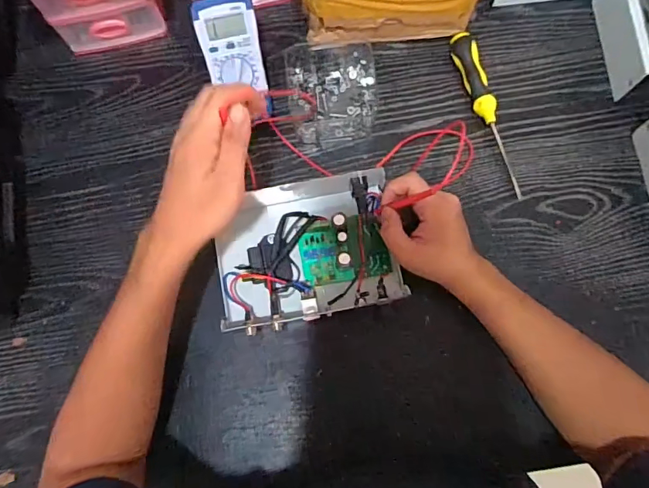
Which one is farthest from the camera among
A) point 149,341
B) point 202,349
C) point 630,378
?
point 202,349

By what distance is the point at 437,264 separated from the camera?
48.1 cm

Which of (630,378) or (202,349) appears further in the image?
(202,349)

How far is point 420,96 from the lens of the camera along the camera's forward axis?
0.580 m

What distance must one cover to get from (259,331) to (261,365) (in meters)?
0.039

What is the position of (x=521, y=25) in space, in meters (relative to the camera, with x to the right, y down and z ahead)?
(0.256, -0.283, 0.612)

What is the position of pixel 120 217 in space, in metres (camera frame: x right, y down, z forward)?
(-0.261, -0.033, 0.570)

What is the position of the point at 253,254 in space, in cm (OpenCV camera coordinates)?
(-8.2, 1.2, 51.5)

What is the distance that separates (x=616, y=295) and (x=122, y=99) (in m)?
0.663

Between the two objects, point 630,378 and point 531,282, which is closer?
point 630,378

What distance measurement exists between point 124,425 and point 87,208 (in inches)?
11.49

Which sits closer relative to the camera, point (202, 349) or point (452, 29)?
point (202, 349)

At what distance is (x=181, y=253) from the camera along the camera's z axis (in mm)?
364

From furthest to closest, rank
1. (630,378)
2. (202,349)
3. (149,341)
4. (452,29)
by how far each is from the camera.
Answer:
(452,29) > (202,349) > (630,378) > (149,341)

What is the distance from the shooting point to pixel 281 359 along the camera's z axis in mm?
524

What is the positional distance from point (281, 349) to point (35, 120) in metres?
0.430

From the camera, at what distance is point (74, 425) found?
38.4cm

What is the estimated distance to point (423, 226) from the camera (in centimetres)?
47.0

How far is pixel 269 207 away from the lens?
551 millimetres

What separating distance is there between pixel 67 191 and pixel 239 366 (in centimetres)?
31.4

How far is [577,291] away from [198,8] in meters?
0.534

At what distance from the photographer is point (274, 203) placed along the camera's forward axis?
1.811 ft

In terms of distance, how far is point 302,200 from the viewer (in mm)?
558
